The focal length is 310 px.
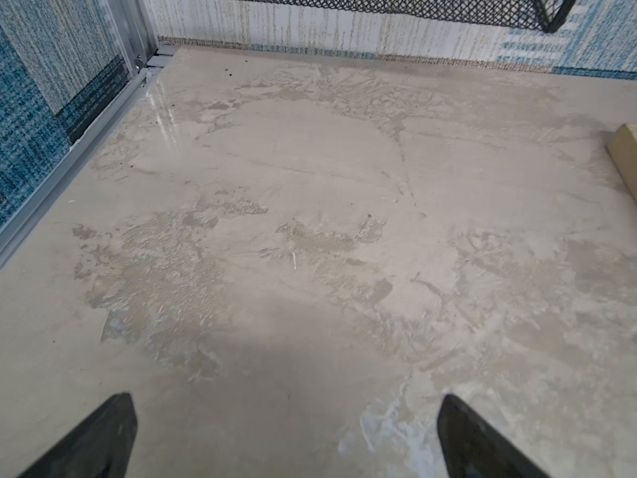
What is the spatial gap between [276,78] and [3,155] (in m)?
0.264

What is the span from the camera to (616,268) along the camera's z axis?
221 mm

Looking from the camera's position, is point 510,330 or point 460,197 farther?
point 460,197

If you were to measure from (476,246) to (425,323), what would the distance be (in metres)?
0.069

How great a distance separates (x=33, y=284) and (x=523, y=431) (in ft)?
0.919

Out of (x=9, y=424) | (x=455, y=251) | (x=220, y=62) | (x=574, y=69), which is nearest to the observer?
(x=9, y=424)

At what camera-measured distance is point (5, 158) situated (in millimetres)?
248

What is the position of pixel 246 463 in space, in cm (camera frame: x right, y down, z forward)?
(-3.4, 9.5, 14.0)

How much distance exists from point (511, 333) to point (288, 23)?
370mm

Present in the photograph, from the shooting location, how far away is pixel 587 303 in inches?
8.04

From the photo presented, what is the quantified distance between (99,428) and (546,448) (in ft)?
0.606

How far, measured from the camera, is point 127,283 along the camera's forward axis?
0.599 ft

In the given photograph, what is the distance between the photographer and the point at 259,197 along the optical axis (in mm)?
232

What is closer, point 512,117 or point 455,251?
point 455,251

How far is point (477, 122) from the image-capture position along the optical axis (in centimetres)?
30.5

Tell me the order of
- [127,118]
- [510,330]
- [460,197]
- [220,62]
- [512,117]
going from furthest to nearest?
[220,62], [512,117], [127,118], [460,197], [510,330]

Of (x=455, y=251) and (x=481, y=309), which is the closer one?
(x=481, y=309)

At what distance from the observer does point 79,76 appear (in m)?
0.316

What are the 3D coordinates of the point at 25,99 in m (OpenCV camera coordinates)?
(-0.273, -0.122, 0.258)

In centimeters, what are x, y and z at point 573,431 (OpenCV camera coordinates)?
(11.8, 8.4, 16.4)

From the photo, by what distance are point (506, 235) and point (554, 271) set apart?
3.2cm

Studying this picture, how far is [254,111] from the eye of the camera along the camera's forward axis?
294 millimetres

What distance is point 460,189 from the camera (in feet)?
0.828
